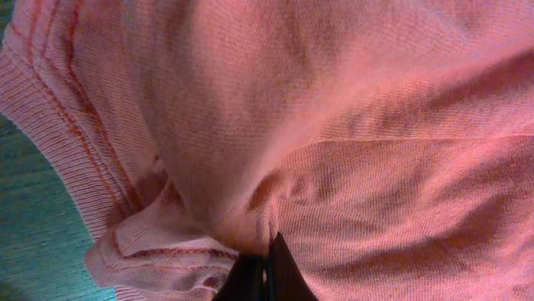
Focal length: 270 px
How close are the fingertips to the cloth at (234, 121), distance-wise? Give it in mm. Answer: 48 mm
